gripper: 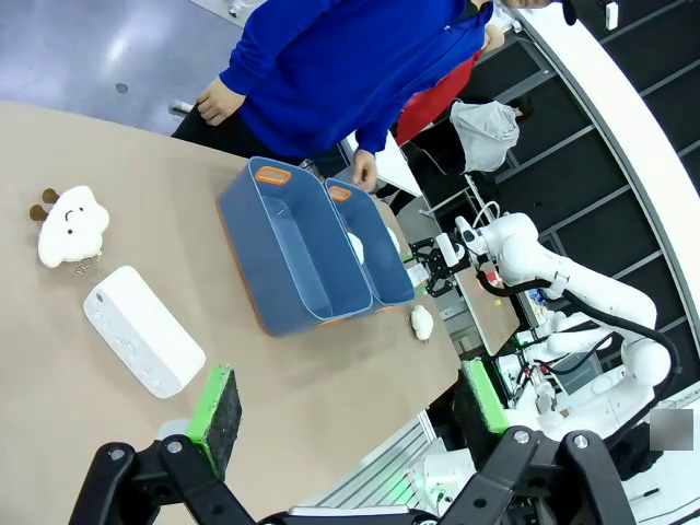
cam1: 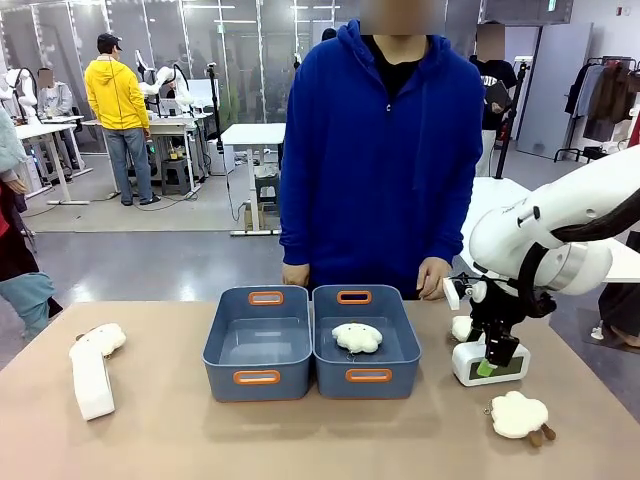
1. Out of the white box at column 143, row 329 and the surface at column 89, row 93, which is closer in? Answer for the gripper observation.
white box at column 143, row 329
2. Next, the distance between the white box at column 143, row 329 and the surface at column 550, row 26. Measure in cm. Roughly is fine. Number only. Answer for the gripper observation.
533
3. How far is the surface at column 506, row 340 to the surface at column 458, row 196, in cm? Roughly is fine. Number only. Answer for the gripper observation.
276
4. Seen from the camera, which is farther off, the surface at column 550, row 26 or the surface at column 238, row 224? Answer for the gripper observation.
surface at column 550, row 26
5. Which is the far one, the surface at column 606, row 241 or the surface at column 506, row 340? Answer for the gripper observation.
surface at column 606, row 241
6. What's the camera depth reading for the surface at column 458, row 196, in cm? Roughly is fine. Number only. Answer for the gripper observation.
473
